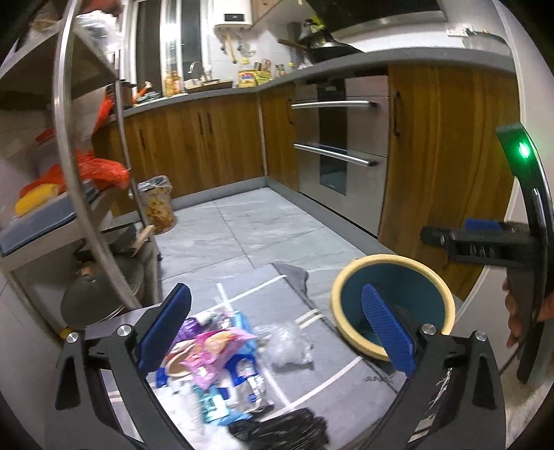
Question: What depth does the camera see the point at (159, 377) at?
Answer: 236 millimetres

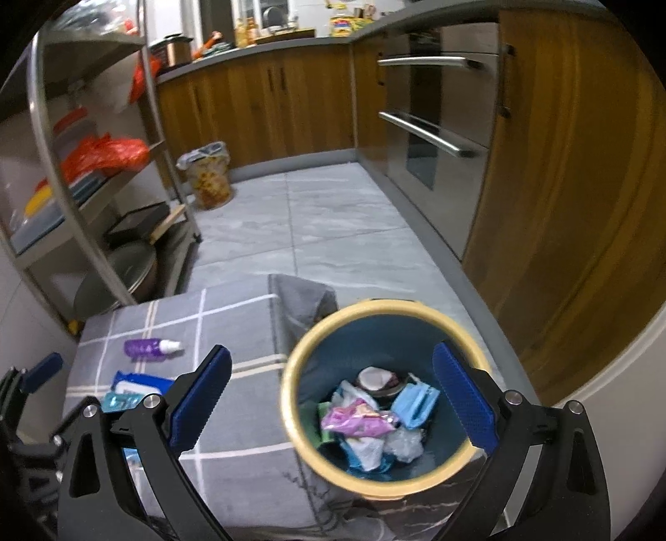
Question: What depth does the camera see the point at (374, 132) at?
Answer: 1035 millimetres

